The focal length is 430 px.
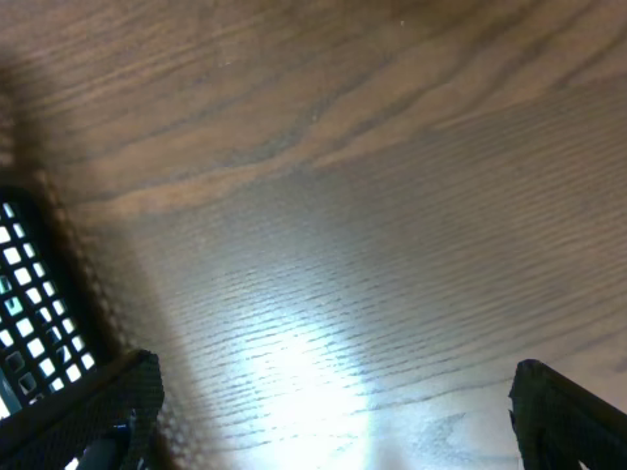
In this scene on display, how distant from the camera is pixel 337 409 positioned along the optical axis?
0.280 metres

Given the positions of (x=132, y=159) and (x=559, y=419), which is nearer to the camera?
(x=559, y=419)

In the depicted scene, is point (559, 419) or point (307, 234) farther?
point (307, 234)

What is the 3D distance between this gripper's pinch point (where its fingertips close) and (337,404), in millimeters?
200

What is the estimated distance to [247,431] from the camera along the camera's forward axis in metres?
0.290

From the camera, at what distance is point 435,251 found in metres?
0.253

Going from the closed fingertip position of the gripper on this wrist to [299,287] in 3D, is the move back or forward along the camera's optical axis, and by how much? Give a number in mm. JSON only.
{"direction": "forward", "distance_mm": 171}

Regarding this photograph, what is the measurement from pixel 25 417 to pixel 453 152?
0.748 ft

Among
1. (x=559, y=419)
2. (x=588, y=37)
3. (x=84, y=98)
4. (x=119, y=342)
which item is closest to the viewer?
(x=559, y=419)

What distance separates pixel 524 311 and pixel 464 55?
0.513ft

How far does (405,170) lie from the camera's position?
0.245 metres

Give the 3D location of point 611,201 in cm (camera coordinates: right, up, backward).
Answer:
(17.5, 2.0, -23.8)

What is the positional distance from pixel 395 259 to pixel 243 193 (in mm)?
100

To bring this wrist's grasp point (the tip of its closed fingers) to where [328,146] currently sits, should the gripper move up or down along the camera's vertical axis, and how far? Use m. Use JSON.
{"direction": "up", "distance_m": 0.086}

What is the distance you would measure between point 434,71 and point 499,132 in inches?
2.01

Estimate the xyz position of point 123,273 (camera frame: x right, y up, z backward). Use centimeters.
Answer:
(-12.0, -2.4, -27.4)

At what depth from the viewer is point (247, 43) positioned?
0.239 metres

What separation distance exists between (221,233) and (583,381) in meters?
0.247

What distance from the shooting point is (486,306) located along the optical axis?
0.257 m

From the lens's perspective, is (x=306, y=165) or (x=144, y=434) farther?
(x=306, y=165)

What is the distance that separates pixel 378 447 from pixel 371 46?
0.253 m

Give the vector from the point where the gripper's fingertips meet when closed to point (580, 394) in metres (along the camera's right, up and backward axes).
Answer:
(0.043, 0.006, 0.022)

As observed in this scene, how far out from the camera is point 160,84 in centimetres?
24.8

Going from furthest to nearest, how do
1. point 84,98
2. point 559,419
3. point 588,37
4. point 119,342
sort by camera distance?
point 119,342 > point 84,98 > point 588,37 > point 559,419

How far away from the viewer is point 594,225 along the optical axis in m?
0.241

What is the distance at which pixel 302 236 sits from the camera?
25.9 centimetres

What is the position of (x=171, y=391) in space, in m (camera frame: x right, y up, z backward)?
(-0.095, -0.105, -0.288)
